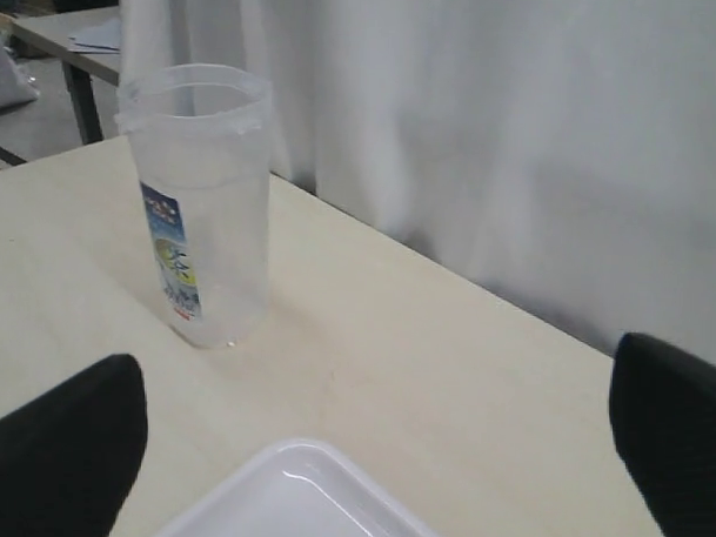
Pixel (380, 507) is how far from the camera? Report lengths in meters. 0.302 meters
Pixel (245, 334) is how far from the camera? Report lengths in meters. 0.405 meters
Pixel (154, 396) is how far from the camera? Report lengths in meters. 0.362 meters
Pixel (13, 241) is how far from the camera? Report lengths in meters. 0.479 meters
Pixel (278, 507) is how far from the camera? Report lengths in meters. 0.308 meters
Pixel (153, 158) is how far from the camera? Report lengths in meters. 0.308 meters
